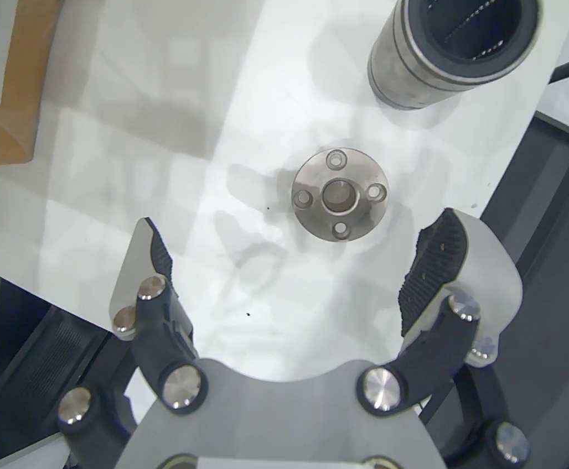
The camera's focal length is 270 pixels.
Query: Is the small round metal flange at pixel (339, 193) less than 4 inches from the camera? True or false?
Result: false
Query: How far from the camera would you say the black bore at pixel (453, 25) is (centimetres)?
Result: Around 10.7 centimetres.
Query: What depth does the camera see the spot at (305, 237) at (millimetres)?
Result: Maybe 186 millimetres.
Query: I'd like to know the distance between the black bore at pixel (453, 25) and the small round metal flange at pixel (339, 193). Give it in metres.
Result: 0.101 metres
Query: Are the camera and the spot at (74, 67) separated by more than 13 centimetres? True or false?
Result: true
